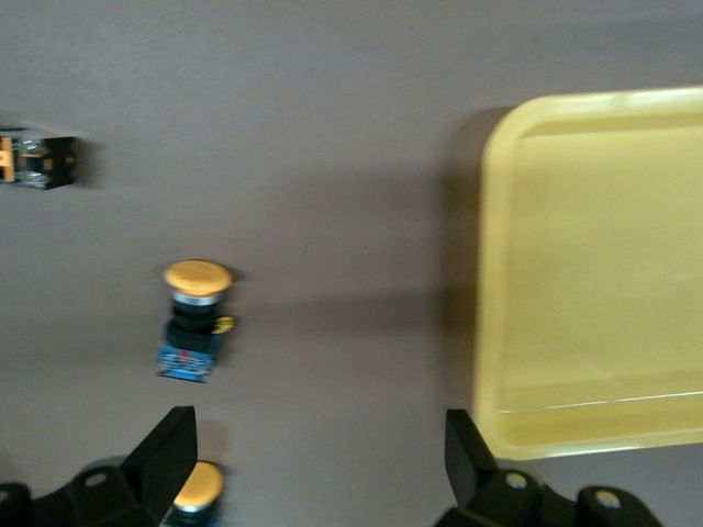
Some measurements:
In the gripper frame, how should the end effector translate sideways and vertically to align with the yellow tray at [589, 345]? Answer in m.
0.197 metres right, 0.022 metres down.

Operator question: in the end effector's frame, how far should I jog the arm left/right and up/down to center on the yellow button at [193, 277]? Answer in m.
0.089 metres left, 0.040 metres up.

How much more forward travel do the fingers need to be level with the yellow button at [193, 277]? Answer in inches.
About 4.3 inches.

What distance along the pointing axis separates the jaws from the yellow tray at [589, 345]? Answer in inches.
About 6.5 inches.

